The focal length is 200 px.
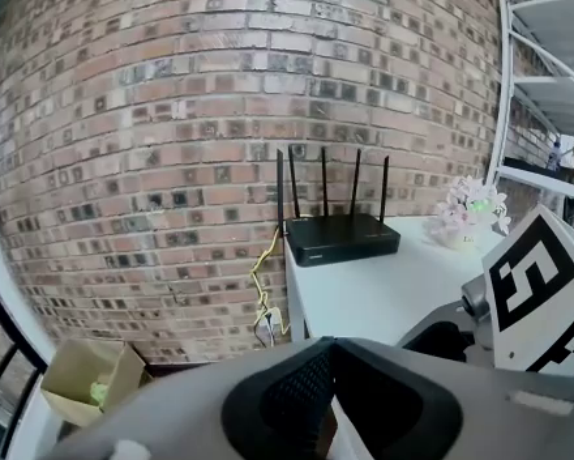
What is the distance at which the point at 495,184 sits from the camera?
577mm

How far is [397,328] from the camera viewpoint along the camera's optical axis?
0.748 feet

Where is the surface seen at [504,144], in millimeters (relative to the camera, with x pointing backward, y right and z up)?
(-505, 920, 406)

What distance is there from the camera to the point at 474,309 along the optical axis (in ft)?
0.296

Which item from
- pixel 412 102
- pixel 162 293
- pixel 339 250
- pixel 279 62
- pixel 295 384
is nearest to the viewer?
pixel 295 384

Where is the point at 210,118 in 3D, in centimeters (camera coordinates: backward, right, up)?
(-49.5, -21.2, 29.5)

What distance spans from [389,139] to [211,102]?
0.535 metres

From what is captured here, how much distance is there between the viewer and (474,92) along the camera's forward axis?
0.481 m

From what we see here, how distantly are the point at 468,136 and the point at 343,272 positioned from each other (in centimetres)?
80.9

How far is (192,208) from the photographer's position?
22.85 inches

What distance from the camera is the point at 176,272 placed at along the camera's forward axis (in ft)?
2.139

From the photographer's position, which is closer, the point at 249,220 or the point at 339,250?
the point at 339,250

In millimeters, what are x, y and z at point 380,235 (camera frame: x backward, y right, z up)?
(-407, 207, -12)

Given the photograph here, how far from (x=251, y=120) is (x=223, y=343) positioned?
33.83 inches

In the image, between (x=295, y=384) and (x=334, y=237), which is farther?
(x=334, y=237)

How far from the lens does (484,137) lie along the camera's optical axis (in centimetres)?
55.8

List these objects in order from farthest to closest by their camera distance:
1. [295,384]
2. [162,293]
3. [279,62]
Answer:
[162,293] > [279,62] > [295,384]

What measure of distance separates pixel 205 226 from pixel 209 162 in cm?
18.9

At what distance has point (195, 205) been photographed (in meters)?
0.579

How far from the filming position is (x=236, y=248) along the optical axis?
2.115 feet

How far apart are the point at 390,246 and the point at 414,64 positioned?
24.35 inches

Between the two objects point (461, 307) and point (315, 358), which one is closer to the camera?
point (315, 358)

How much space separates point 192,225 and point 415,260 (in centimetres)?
62.5
